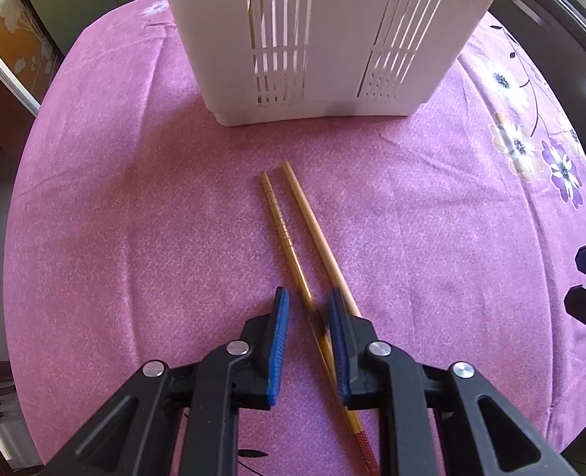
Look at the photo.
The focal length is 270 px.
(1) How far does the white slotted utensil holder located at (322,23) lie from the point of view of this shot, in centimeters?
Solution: 8.3 centimeters.
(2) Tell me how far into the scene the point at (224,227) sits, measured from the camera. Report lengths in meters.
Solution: 0.137 meters, roughly.
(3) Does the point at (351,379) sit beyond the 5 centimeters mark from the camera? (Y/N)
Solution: Y.
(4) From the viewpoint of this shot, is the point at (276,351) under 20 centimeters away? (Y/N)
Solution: Y.
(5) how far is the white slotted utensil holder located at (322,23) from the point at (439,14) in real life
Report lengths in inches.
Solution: It comes to 2.0 inches.
